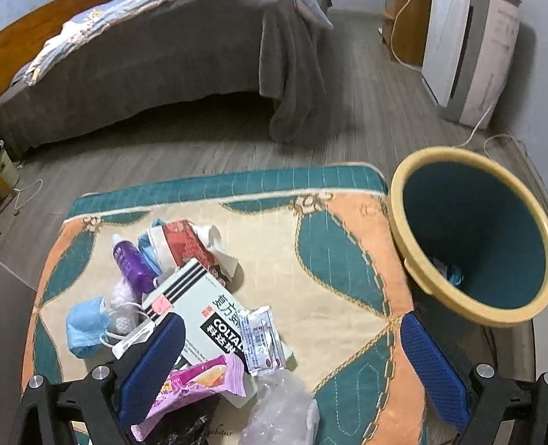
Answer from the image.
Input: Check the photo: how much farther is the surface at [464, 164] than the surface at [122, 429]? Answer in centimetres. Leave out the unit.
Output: 27.4
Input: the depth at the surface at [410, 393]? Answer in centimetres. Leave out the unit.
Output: 17.6
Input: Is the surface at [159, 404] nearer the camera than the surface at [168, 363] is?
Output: No.
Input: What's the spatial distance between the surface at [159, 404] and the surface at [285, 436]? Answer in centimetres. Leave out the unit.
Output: 9.6
